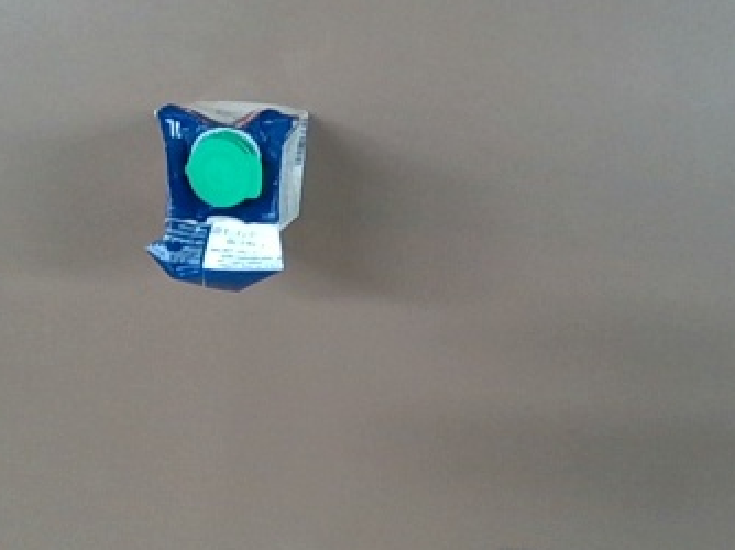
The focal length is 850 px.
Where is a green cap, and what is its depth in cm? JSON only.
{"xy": [225, 159], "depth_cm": 36.9}
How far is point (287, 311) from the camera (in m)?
0.582
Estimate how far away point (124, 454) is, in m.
0.604
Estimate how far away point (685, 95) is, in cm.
55.0
